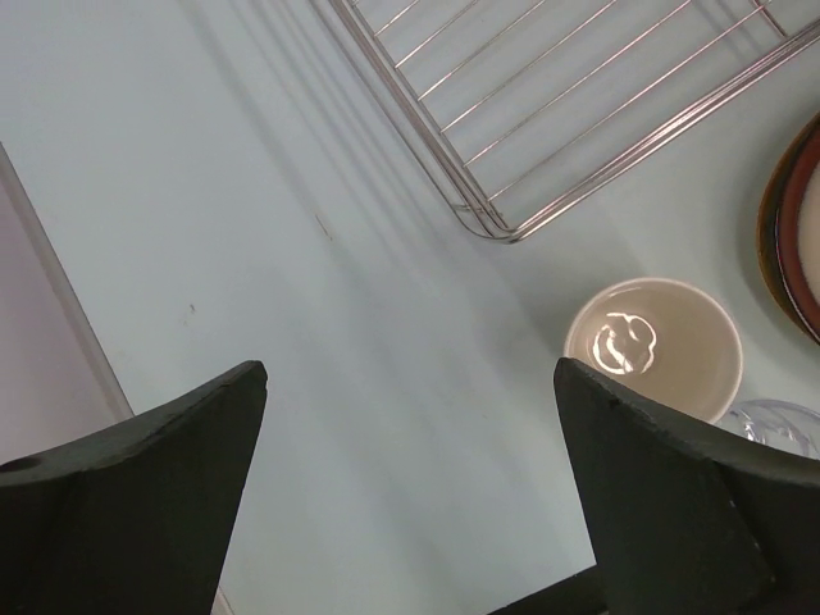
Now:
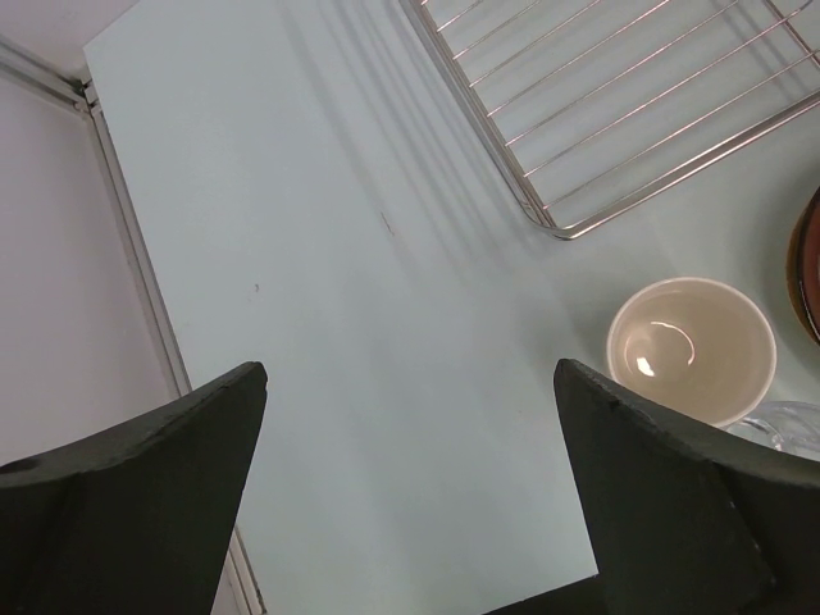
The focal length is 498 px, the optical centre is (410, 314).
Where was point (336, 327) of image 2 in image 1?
[281, 345]
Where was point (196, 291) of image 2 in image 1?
[125, 318]
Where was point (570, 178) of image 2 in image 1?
[516, 163]
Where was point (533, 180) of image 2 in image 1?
[474, 169]
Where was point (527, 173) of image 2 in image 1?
[467, 162]
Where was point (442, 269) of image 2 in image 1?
[387, 274]
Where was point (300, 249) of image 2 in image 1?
[231, 263]
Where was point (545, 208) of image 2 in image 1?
[489, 200]
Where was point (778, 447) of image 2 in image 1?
[749, 434]
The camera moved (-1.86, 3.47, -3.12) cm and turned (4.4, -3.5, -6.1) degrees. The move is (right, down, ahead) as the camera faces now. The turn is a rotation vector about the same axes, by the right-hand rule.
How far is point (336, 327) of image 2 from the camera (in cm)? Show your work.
Same point in image 1: (281, 345)
Lens distortion: small
With the camera's turn undone = (281, 345) rotated by (-4.4, 3.5, 6.1) degrees = (308, 371)
Shift in y = 371 − 327 = 44 px
Pixels from centre = 371 − 314 = 57 px
Depth = (focal length × move down − pixels from centre × move ahead) ÷ shift = (498 × 3.47 − 57 × (-3.12)) ÷ 44 = (1728.06 − (-177.84)) ÷ 44 = 1905.9 ÷ 44 = 43.3 cm
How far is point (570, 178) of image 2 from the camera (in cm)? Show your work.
Same point in image 1: (516, 163)
Lens distortion: small
With the camera's turn undone = (516, 163) rotated by (-4.4, 3.5, 6.1) degrees = (559, 215)
Shift in y = 215 − 178 = 37 px
Pixels from centre = 215 − 314 = -99 px
Depth = (focal length × move down − pixels from centre × move ahead) ÷ shift = (498 × 3.47 − (-99) × (-3.12)) ÷ 37 = (1728.06 − 308.88) ÷ 37 = 1419.18 ÷ 37 = 38.4 cm
